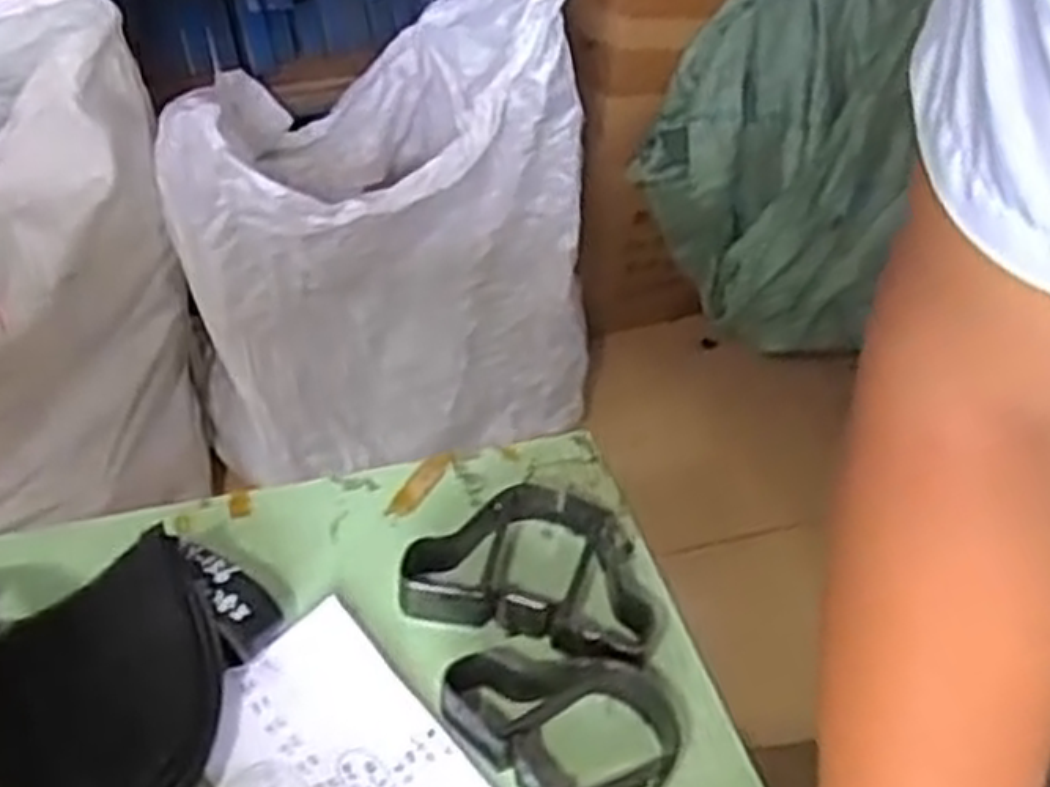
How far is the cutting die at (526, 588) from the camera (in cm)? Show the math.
Opposite edges: (400, 561), (660, 622)
Real size ≈ 14.0 cm
Size in the image = √((660 − 400)² + (622 − 561)²) = 267 px
Focal length ≈ 1190 px
Depth = focal length × real size ÷ size in the image = 1190 × 14.0 ÷ 267 = 62.4 cm
